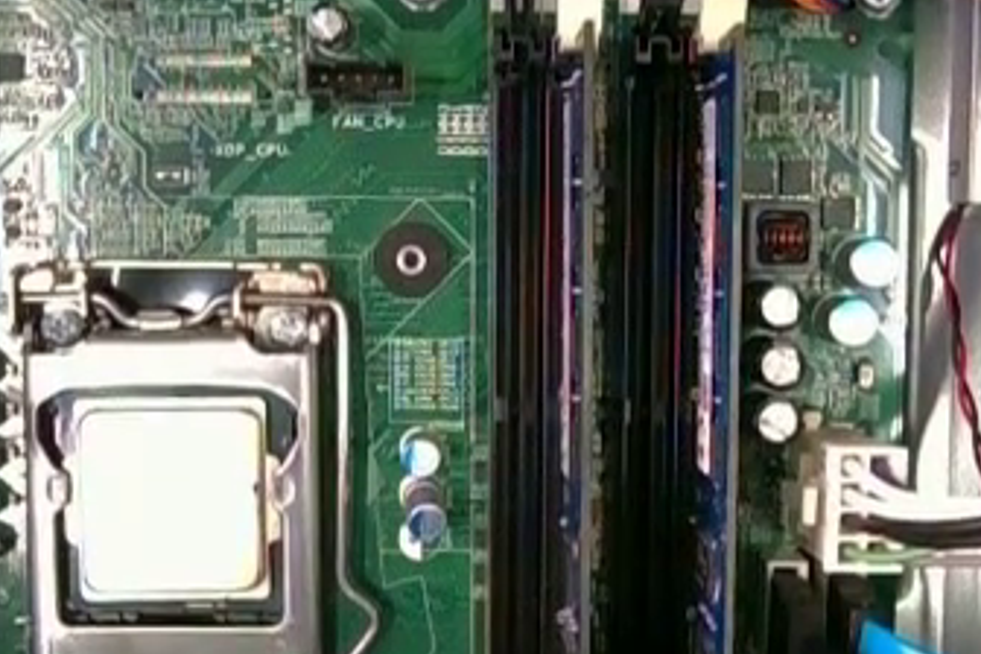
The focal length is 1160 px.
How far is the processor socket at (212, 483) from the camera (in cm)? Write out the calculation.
Real span ≈ 4.7 cm
Edges: (27, 483), (325, 483)
Apparent span = 325 − 27 = 298 px
Depth = focal length × real span / apparent span = 1160 × 4.7 / 298 = 18.3 cm
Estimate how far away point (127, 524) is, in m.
0.184
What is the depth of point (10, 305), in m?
0.184
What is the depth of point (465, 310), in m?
0.188
